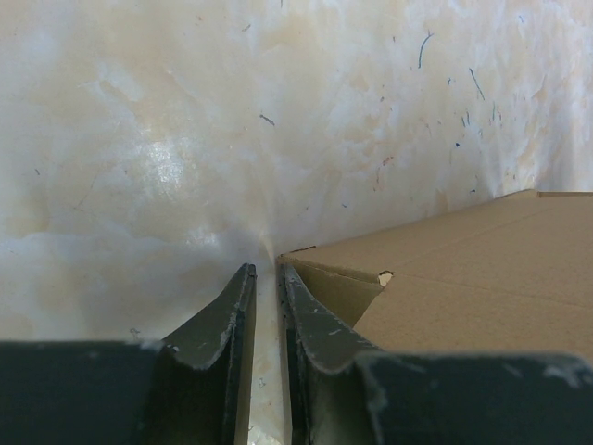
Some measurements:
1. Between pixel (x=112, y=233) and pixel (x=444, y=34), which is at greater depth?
Pixel (x=444, y=34)
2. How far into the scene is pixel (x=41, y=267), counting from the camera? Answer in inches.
4.2 inches
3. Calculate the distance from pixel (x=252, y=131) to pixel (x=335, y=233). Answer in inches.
2.4 inches
